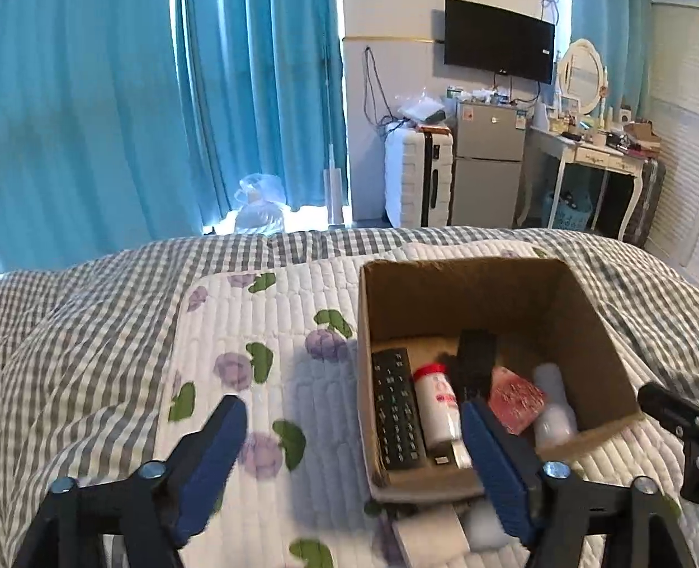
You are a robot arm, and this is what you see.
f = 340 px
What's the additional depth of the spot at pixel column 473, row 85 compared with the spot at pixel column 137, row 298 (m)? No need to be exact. 1.32
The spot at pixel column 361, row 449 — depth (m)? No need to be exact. 0.28
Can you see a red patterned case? Yep.
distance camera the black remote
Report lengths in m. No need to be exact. 0.29
